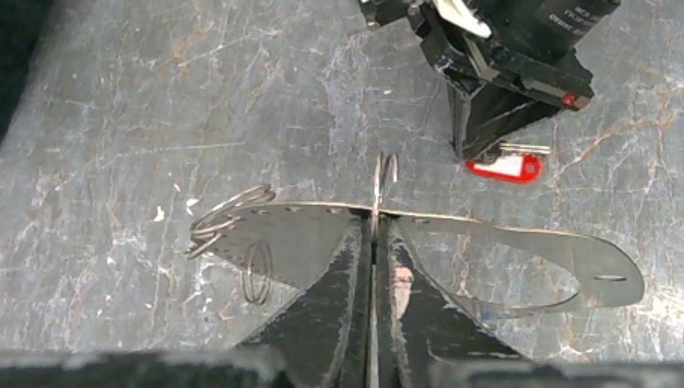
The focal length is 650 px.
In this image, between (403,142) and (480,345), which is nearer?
(480,345)

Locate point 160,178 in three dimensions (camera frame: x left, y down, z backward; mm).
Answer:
(131, -12, -481)

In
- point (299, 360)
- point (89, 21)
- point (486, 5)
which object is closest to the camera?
point (299, 360)

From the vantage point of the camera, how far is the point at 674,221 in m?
0.379

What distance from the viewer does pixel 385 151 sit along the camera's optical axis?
442 millimetres

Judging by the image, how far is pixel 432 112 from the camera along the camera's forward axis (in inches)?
17.42

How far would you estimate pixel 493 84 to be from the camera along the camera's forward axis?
1.154 ft

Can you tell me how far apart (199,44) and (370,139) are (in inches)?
6.57

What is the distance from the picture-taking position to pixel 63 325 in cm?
46.1

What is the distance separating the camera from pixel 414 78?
454 millimetres

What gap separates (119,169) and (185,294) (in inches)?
4.52

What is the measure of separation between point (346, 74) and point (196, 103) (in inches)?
4.61

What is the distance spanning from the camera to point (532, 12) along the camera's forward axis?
0.298 metres

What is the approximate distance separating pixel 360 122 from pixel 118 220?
18.7 cm

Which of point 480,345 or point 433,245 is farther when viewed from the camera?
point 433,245

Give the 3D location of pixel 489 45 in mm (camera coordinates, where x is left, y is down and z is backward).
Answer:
(-68, -69, -294)

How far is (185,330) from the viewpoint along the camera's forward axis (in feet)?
1.433

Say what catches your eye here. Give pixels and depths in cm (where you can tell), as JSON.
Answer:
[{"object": "keyring", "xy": [384, 184]}, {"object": "red key", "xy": [502, 167], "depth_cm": 41.3}]
